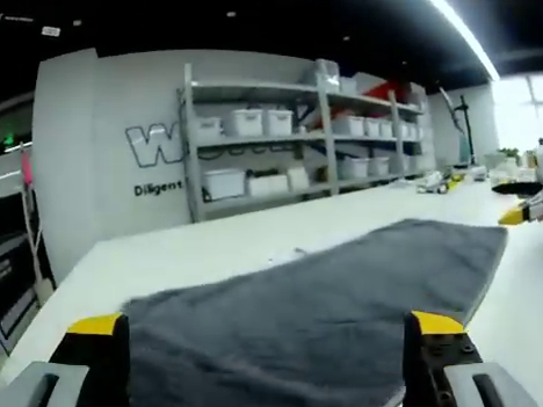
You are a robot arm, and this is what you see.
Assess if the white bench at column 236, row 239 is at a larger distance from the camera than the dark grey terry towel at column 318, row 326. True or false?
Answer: True
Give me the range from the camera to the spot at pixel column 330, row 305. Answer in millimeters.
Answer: 284 mm
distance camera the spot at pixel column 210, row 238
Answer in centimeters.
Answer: 71.1 cm
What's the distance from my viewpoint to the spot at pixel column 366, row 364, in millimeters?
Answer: 173 mm
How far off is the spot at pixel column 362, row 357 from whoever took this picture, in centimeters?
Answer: 18.3 cm
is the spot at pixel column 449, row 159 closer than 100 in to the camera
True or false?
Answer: False
